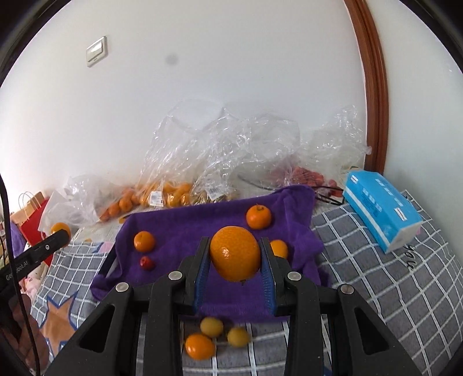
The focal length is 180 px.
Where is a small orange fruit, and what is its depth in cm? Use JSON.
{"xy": [257, 216], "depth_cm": 29.1}
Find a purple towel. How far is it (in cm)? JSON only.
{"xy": [177, 230], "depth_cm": 33.5}
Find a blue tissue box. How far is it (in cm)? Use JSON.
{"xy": [388, 214], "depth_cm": 18.6}
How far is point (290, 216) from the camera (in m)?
0.271
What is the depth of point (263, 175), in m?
0.351
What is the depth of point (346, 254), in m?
0.217
